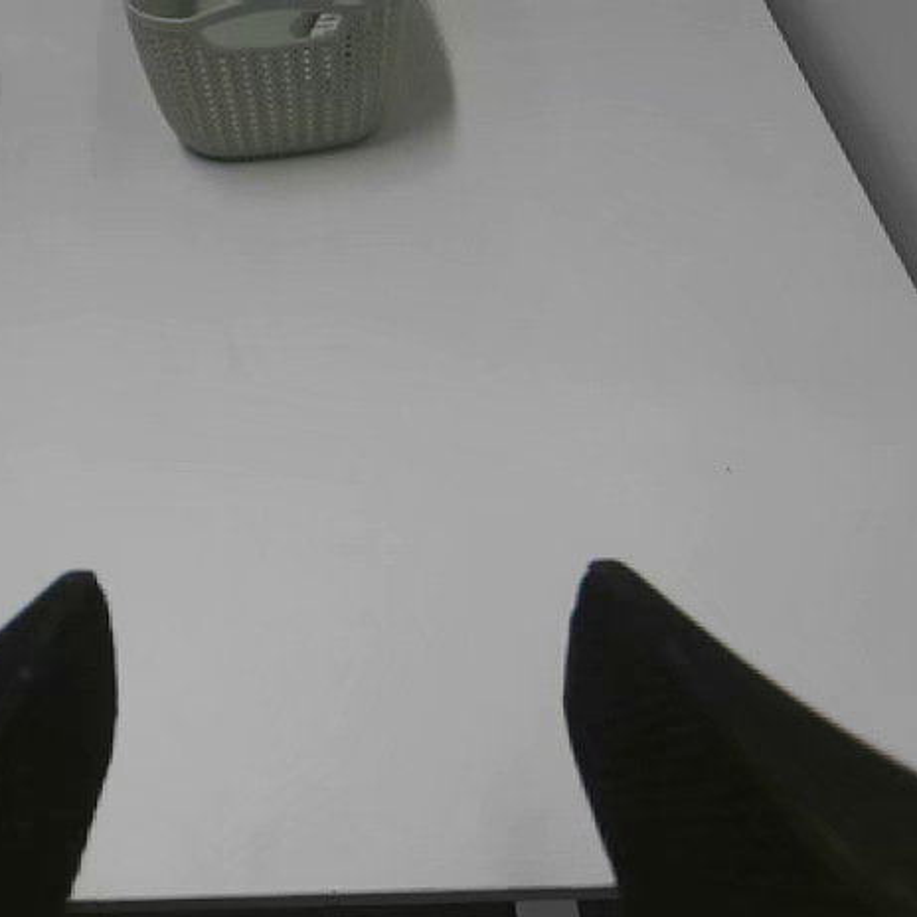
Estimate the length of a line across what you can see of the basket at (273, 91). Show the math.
Real span ≈ 12.6 cm
Edge pixels: (147, 81), (388, 81)
Span in pixels = 388 - 147 = 241 px
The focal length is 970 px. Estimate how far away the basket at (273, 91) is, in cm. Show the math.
Distance = focal length * real span / span in pixels = 970 * 12.6 / 241 = 50.7 cm
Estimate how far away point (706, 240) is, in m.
0.483
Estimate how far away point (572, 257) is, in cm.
47.9
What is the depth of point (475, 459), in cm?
40.8
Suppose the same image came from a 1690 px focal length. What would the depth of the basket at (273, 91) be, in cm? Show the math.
Distance = focal length * real span / span in pixels = 1690 * 12.6 / 241 = 88.4 cm
